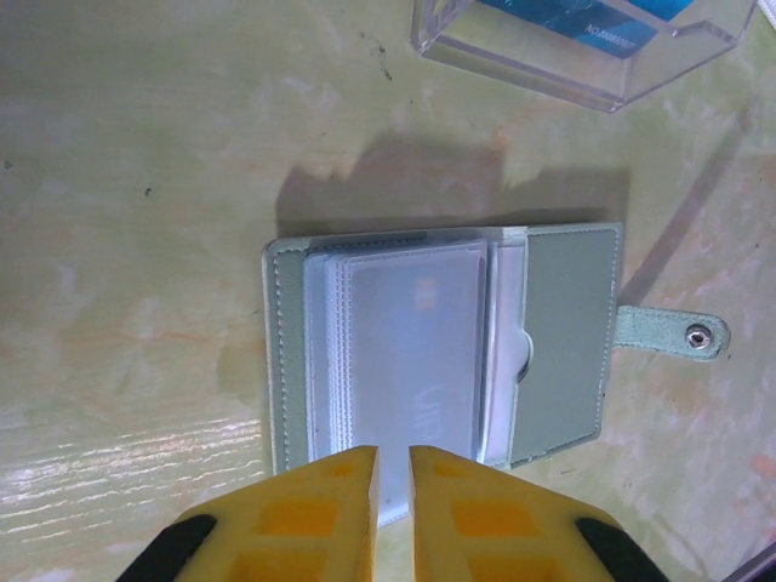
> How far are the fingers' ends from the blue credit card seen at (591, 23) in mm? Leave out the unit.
164
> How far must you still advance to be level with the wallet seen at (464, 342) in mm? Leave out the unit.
71
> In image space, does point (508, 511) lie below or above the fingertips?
below
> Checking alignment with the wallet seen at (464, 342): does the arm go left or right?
right
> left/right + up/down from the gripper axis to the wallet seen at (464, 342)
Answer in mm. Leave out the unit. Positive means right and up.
(25, -26)
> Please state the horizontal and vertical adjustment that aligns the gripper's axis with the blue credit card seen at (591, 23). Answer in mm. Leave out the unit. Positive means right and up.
(70, 74)
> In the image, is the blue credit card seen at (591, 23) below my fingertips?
no
